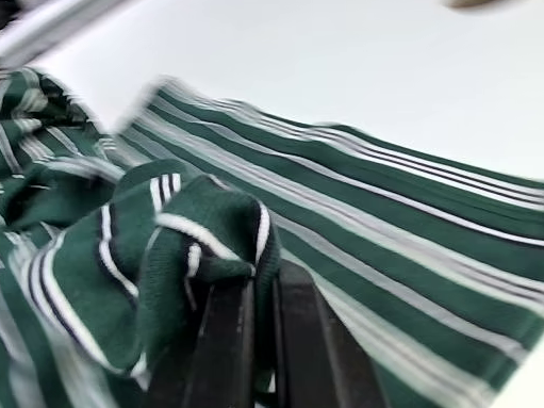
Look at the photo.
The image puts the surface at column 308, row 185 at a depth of nineteen centimetres.
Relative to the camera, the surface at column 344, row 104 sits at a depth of twenty-three centimetres.
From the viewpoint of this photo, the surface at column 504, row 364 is eleven centimetres away.
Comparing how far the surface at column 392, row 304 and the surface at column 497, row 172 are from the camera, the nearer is the surface at column 392, row 304.
